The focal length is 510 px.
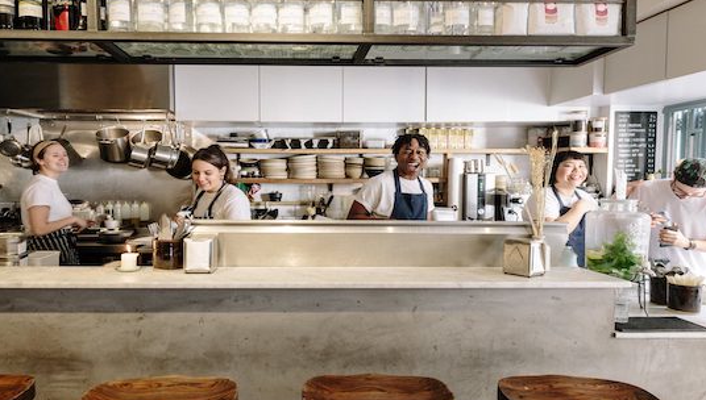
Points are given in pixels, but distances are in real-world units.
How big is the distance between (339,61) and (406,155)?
105cm

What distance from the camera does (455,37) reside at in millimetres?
1955

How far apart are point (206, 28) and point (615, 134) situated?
388cm

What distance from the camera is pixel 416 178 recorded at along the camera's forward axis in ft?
10.7

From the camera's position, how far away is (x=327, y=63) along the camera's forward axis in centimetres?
222

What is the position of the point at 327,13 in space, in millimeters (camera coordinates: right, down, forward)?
(-99, -692, 1913)

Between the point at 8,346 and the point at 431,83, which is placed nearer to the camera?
the point at 8,346

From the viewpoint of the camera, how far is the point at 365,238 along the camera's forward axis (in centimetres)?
206

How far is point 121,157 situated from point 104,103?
51 cm

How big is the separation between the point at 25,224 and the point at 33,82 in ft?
4.78

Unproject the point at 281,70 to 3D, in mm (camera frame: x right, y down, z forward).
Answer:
(-607, -1084, 4273)

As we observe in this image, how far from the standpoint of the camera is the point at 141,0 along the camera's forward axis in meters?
1.86

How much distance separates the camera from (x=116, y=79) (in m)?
4.09

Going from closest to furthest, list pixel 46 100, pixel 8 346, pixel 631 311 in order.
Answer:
pixel 8 346 → pixel 631 311 → pixel 46 100

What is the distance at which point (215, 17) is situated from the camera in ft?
6.15

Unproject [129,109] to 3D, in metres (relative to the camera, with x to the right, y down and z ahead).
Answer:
(-1.84, -0.74, 4.11)

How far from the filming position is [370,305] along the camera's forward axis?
1.89 metres

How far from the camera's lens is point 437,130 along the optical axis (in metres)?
4.72

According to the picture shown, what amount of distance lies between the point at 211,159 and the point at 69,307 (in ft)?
4.11

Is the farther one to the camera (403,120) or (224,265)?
(403,120)

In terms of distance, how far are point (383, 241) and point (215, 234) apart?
2.18 feet

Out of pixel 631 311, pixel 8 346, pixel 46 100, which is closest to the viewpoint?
pixel 8 346

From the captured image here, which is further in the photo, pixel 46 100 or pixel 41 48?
pixel 46 100
